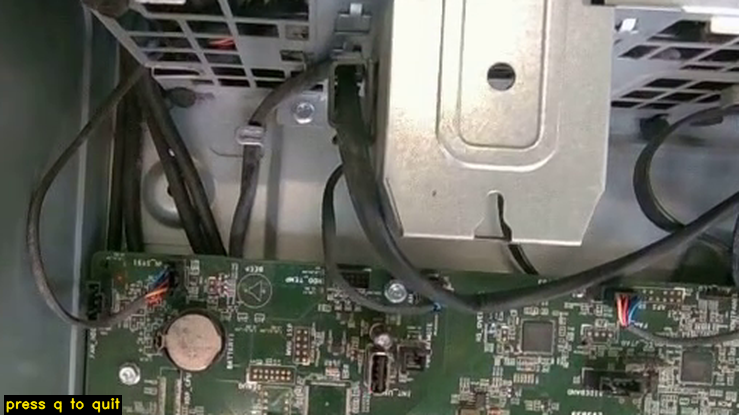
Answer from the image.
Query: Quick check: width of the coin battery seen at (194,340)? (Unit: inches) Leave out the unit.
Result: 0.8
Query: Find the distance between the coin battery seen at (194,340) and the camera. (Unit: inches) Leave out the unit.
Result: 8.0
